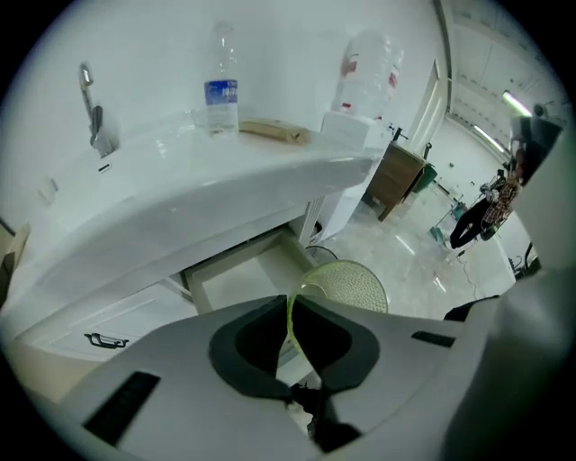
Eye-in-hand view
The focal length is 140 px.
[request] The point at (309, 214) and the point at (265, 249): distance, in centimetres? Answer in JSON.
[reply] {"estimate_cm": 15.3}
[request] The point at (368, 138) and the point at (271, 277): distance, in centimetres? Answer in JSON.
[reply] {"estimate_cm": 71.2}
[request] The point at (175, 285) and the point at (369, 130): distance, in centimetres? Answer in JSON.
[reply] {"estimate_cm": 84.5}
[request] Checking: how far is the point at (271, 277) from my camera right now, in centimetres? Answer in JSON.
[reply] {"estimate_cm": 32.8}
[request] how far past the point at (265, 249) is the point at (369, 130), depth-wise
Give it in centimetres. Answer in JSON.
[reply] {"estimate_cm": 11.3}
